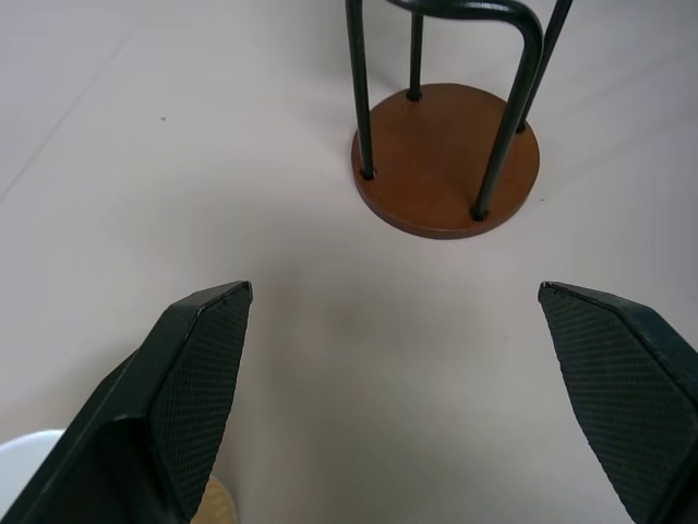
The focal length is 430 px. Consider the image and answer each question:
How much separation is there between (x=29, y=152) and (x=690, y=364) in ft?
1.181

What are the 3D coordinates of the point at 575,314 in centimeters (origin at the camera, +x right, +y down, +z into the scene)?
(4.7, 1.1, 9.0)

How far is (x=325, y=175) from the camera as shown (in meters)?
0.252

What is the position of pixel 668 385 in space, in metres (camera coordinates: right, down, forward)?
(0.047, 0.018, 0.063)

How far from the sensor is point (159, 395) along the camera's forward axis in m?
0.060

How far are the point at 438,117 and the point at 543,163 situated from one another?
0.065 m

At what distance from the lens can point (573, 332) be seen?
0.297 feet

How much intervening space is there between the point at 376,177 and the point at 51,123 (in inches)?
9.23

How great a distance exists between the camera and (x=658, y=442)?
0.065 metres

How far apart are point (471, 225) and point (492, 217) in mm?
12

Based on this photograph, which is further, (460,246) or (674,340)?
(460,246)

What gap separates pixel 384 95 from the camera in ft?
0.884

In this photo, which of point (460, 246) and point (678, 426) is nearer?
point (678, 426)

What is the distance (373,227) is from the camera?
0.776 ft

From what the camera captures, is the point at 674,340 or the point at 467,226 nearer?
the point at 674,340

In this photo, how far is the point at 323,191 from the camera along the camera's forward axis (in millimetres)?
248

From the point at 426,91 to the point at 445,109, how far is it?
18mm

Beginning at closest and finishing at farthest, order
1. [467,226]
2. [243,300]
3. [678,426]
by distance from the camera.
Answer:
[678,426], [243,300], [467,226]

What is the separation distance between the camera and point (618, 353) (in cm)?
7.4

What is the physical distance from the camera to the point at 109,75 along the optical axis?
309 mm

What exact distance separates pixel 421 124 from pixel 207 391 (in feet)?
0.707

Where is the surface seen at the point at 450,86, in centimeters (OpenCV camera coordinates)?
(6.2, -10.7, 25.9)

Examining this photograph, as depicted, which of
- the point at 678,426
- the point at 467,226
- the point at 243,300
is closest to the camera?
the point at 678,426
